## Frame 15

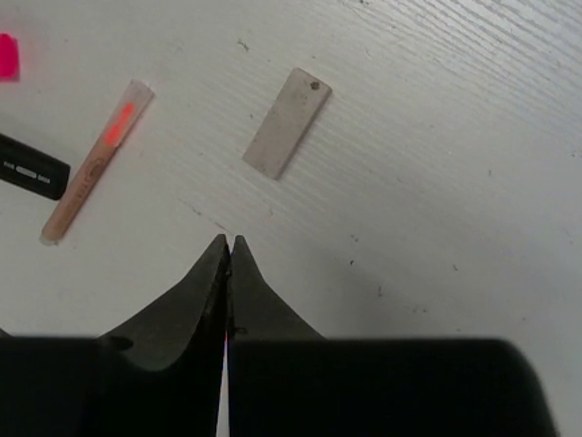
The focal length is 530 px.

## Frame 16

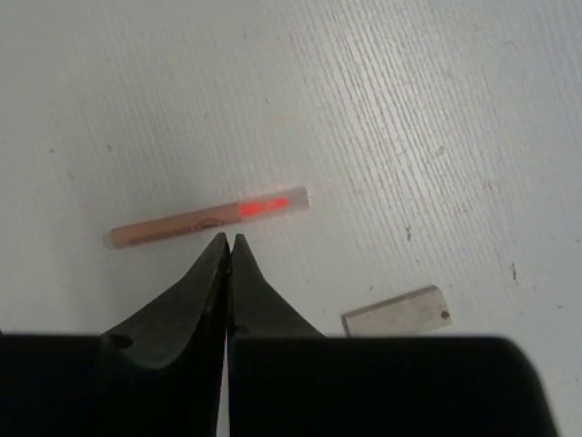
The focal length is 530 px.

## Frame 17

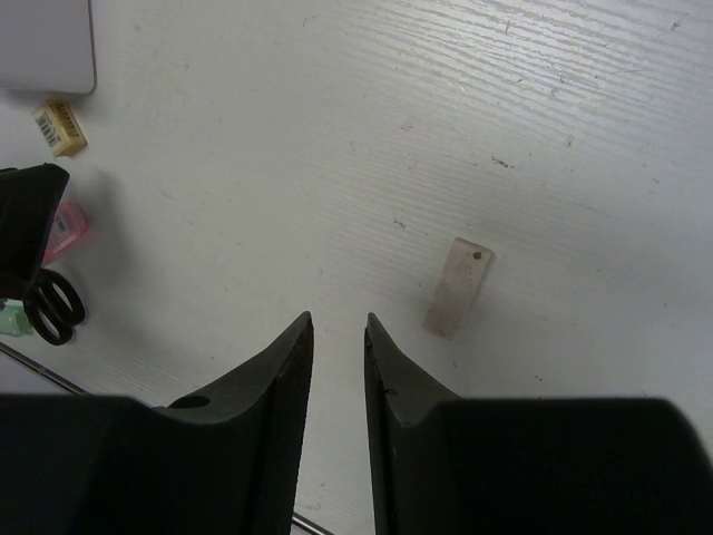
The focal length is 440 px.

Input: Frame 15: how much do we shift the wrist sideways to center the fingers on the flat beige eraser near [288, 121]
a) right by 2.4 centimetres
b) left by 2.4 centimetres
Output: a)
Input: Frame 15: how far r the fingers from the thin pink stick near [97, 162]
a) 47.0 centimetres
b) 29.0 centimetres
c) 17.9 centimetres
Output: c)
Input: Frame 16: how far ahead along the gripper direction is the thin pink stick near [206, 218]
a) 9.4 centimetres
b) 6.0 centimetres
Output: a)
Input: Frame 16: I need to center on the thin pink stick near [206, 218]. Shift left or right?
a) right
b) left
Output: b)
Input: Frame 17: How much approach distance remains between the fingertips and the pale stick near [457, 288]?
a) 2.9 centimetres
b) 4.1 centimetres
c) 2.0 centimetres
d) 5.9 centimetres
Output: d)
